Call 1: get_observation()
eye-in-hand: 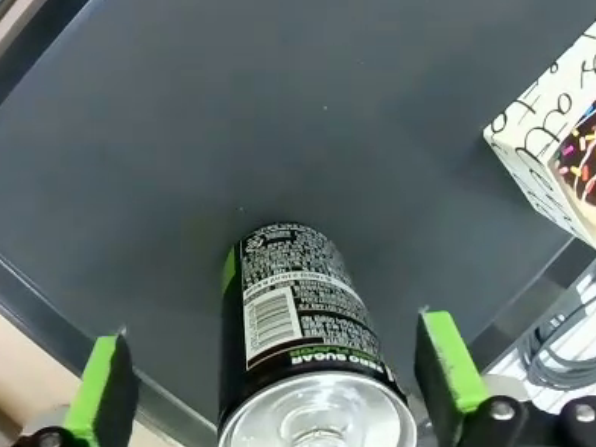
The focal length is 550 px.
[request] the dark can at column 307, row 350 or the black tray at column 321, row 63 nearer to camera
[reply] Of the dark can at column 307, row 350 and the black tray at column 321, row 63, the shallower in depth is the dark can.
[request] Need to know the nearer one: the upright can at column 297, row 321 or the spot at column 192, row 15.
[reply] Of the upright can at column 297, row 321 and the spot at column 192, row 15, the lower depth value goes to the upright can at column 297, row 321.
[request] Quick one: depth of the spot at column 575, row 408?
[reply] The spot at column 575, row 408 has a depth from the camera of 9.6 cm.
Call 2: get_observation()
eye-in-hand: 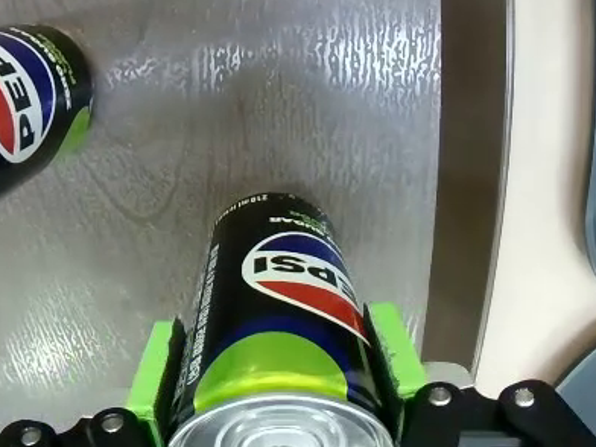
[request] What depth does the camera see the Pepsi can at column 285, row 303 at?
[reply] Relative to the camera, the Pepsi can at column 285, row 303 sits at a depth of 12.2 cm.
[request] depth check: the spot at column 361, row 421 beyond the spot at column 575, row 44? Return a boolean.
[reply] False
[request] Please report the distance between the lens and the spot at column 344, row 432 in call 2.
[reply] The z-distance from the camera to the spot at column 344, row 432 in call 2 is 10.0 cm.
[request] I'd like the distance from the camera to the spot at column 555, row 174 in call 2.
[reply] Relative to the camera, the spot at column 555, row 174 in call 2 sits at a depth of 21.7 cm.
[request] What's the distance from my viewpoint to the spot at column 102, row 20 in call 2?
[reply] Relative to the camera, the spot at column 102, row 20 in call 2 sits at a depth of 18.0 cm.
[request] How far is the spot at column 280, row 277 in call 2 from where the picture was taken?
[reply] In camera coordinates, the spot at column 280, row 277 in call 2 has a depth of 13.4 cm.
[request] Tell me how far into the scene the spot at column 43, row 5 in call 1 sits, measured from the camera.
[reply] The depth at the spot at column 43, row 5 in call 1 is 19.0 cm.
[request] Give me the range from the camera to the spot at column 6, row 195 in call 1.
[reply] The z-distance from the camera to the spot at column 6, row 195 in call 1 is 21.4 cm.
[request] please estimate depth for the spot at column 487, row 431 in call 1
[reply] Looking through the camera, the spot at column 487, row 431 in call 1 is about 9.3 cm away.
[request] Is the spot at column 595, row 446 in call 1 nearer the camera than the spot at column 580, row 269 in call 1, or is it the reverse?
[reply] The spot at column 595, row 446 in call 1 and the spot at column 580, row 269 in call 1 differ in depth, and the closer of them is the spot at column 595, row 446 in call 1.
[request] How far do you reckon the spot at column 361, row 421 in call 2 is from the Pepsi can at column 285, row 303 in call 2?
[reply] Measured point to point, the spot at column 361, row 421 in call 2 and the Pepsi can at column 285, row 303 in call 2 are 3.4 cm apart.
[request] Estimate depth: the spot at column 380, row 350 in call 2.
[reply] In camera coordinates, the spot at column 380, row 350 in call 2 has a depth of 12.2 cm.
